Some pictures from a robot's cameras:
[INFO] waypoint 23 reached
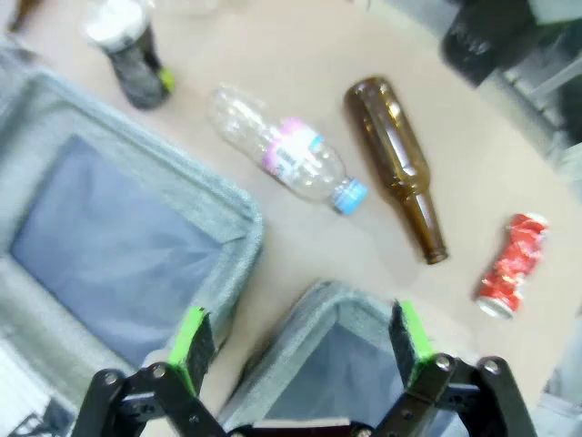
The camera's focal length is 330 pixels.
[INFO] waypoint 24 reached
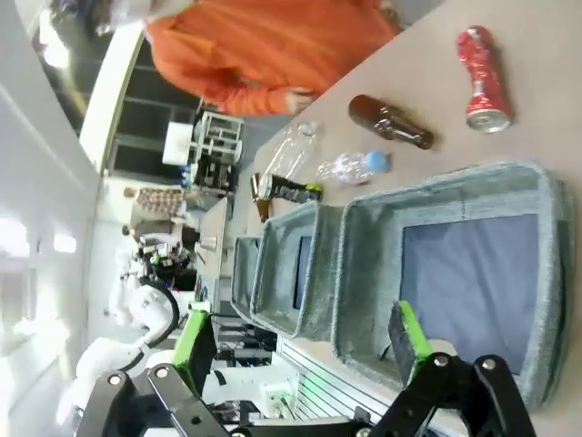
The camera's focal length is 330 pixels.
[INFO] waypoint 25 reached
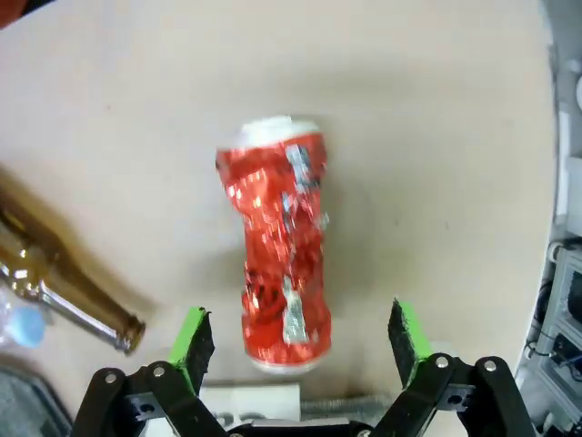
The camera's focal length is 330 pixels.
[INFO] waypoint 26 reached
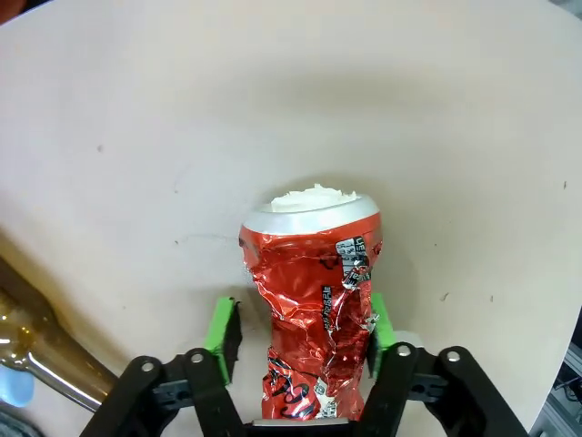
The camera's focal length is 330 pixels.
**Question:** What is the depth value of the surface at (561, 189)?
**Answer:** 149 millimetres.

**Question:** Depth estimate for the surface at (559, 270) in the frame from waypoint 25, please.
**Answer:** 1004 millimetres.

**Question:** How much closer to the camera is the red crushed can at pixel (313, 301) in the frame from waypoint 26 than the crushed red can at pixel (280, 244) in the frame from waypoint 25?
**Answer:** 43 millimetres.

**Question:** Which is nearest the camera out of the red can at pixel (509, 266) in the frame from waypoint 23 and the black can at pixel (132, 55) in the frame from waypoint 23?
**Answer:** The black can.

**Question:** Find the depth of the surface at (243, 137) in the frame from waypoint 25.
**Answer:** 149 millimetres.

